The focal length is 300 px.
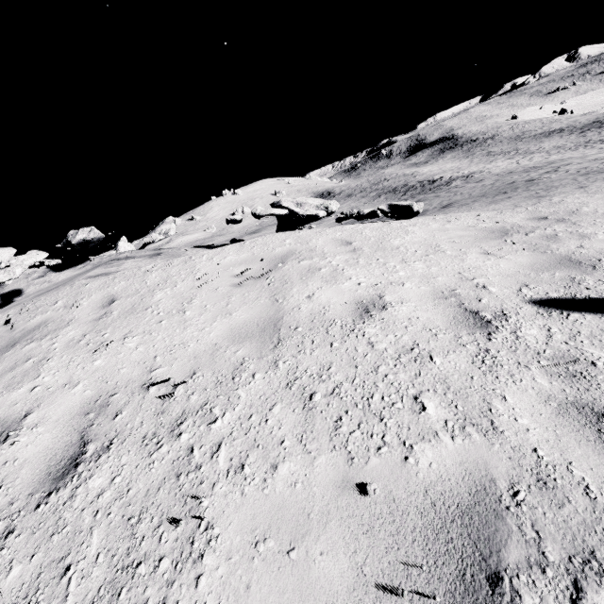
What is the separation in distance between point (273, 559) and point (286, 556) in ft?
0.26

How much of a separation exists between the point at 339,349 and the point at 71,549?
97.2 inches

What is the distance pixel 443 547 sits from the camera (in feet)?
5.13

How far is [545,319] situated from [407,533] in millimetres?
2724

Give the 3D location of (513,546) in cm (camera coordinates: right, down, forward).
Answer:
(105, 121, 150)

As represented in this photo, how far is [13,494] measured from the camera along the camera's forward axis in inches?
99.6

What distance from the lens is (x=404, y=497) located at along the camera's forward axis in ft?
5.88

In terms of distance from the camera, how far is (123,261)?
25.7ft

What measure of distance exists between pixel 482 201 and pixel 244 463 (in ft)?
40.6

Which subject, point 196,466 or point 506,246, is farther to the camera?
point 506,246

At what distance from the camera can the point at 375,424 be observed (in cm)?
222

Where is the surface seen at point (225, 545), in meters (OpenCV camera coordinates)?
(-0.47, 1.48, 1.84)

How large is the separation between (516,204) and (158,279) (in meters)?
9.26

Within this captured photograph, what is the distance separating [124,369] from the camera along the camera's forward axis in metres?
3.58

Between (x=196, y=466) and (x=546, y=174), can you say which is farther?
(x=546, y=174)

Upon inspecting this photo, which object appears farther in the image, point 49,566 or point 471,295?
point 471,295

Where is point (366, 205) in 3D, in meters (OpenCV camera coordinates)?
(12.19, -18.24, 56.94)

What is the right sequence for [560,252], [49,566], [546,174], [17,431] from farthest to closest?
[546,174], [560,252], [17,431], [49,566]

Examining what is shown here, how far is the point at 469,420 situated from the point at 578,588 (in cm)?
90

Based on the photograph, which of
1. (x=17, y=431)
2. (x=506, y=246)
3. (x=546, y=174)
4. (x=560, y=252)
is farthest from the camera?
(x=546, y=174)

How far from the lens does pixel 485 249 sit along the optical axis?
503 centimetres

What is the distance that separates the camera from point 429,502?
5.71 ft

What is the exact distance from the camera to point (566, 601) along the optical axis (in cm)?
131
